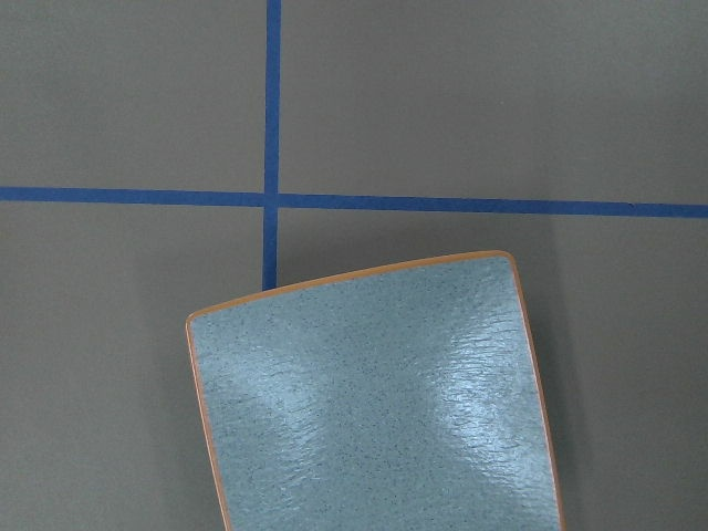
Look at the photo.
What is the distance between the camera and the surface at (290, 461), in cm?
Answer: It's roughly 32.2 centimeters from the lens.
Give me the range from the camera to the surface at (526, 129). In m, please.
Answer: Maybe 0.384 meters.
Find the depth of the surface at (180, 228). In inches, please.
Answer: Somewhere near 14.7 inches.
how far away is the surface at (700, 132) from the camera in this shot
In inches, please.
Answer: It's 15.4 inches away.
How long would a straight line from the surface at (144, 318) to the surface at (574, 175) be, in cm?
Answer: I get 33.6 centimeters.
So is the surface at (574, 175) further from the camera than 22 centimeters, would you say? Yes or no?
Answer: yes
